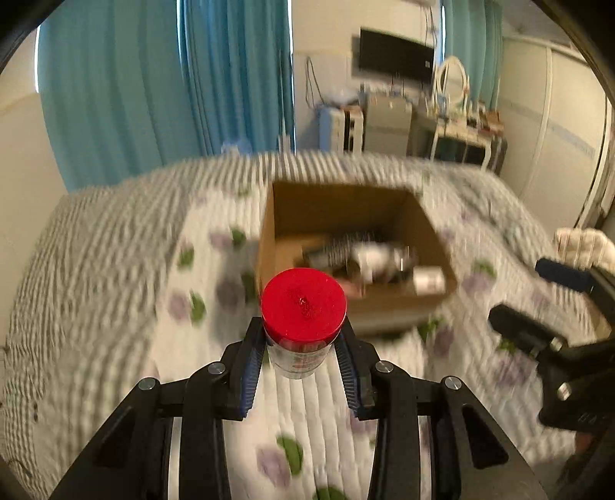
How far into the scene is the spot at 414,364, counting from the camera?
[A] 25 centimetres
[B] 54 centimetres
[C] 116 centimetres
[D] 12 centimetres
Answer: [A] 25 centimetres
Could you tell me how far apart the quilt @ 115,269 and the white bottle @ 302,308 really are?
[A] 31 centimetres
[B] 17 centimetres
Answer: [A] 31 centimetres
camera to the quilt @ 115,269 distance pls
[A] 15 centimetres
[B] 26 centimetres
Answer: [B] 26 centimetres
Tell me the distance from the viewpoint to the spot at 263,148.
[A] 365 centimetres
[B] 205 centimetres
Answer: [B] 205 centimetres
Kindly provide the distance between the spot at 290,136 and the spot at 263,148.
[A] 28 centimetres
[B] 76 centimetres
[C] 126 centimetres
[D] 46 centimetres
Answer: [A] 28 centimetres
